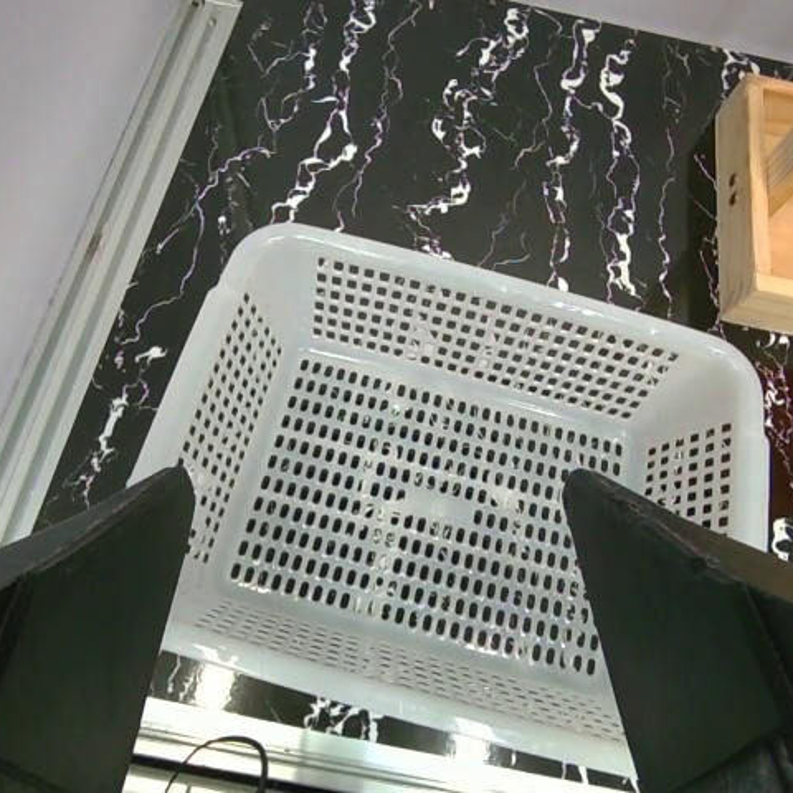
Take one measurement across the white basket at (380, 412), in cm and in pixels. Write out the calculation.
Real span ≈ 26.4 cm
Edges: (391, 714), (513, 279)
Span in the image = √((513 − 391)² + (714 − 279)²) = 452 px
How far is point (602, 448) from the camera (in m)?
0.49
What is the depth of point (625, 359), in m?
0.44
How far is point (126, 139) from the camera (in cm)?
57.0
